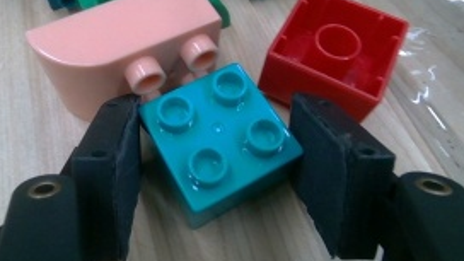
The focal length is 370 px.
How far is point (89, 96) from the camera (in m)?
0.088
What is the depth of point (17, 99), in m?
0.122
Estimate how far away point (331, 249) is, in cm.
7.4
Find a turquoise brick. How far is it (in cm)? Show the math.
Location: (226, 142)
Endpoints: (165, 168), (277, 116)
Apparent size = √((277 − 165)² + (168 − 116)²) = 123 px
Real size ≈ 2.6 cm
Distance from the camera = focal length × real size ÷ apparent size = 370 × 2.6 ÷ 123 = 7.8 cm
